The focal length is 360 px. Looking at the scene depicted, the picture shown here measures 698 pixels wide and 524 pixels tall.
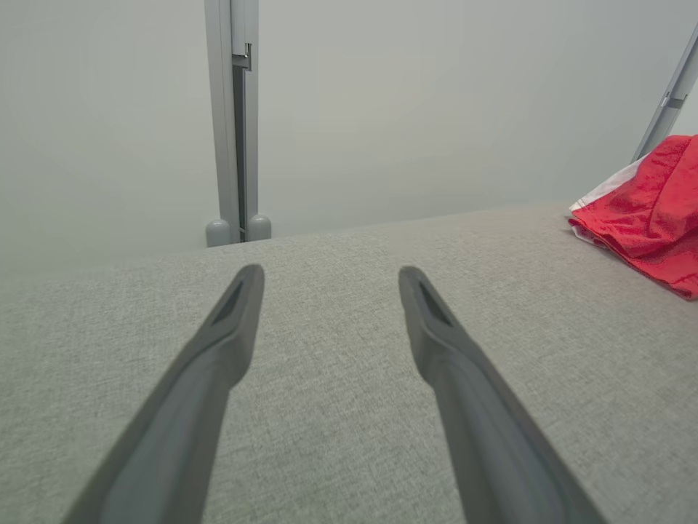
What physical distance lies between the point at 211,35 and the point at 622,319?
1.755ft

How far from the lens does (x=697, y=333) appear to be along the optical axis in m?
0.252

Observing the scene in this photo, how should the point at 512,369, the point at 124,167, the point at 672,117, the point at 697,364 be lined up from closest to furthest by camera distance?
the point at 512,369 < the point at 697,364 < the point at 124,167 < the point at 672,117

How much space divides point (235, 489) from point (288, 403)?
42 mm

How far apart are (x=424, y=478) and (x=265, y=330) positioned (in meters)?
0.113

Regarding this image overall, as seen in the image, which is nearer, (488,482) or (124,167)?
(488,482)

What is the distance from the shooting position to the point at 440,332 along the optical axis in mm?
81

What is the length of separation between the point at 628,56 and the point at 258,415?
1008mm

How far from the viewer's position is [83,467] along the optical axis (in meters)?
0.137

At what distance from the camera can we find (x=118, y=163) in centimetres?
46.9

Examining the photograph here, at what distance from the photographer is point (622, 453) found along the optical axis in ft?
0.544

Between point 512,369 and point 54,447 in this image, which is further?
point 512,369

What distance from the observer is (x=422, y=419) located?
17.0 centimetres

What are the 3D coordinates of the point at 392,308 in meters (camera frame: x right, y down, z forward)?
(0.029, 0.031, 0.236)

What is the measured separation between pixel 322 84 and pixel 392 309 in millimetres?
429

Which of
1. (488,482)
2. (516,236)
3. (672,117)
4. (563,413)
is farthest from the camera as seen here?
(672,117)

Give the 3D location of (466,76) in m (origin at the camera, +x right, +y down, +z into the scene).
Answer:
(0.211, -0.332, 0.627)

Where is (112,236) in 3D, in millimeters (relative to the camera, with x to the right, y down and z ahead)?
(-354, -37, 517)

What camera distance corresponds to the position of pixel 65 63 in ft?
1.277

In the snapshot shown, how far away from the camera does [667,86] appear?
2.690 feet

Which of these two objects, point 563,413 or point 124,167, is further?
point 124,167

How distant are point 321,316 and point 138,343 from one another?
10.5 cm

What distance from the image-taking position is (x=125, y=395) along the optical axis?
165 millimetres
